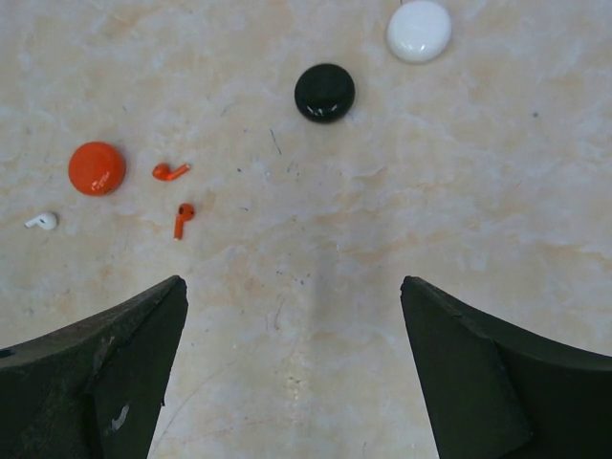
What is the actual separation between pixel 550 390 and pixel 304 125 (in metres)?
0.280

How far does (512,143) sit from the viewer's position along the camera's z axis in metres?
0.282

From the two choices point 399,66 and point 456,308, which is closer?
point 456,308

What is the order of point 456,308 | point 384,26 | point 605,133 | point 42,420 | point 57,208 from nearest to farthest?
1. point 42,420
2. point 456,308
3. point 605,133
4. point 384,26
5. point 57,208

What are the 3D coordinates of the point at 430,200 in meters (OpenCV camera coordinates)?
(0.096, -0.025, 0.287)

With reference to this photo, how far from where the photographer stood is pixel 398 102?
30.2cm

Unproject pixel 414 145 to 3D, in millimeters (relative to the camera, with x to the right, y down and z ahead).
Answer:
(86, -68, 295)

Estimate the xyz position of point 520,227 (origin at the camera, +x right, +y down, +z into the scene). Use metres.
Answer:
(0.158, -0.004, 0.273)

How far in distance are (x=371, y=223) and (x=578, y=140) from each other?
16.3cm

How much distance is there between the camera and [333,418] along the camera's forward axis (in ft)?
0.915

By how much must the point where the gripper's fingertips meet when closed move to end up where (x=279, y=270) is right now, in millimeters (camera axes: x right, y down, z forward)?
(-17, 10, 152)

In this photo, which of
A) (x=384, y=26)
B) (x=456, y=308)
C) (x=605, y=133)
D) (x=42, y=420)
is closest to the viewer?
(x=42, y=420)

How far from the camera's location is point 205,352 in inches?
11.94

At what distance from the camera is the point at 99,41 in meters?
0.364

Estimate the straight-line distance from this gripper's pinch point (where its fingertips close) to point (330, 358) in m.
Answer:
0.157

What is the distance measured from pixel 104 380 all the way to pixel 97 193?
286mm

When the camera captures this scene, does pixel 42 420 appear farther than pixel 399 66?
No

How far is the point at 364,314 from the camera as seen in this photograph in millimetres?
285

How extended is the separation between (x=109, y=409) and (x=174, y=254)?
0.242 m

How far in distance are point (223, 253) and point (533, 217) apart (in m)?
0.240

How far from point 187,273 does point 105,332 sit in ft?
0.762

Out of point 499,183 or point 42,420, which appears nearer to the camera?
point 42,420

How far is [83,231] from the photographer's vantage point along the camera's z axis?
339 mm

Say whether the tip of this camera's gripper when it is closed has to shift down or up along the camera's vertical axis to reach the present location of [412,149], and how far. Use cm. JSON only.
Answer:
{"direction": "up", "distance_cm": 8.6}

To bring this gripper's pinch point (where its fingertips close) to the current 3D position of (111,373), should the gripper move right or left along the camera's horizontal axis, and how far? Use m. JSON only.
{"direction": "left", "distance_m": 0.043}

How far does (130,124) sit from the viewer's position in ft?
1.131

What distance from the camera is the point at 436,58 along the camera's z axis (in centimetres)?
30.1
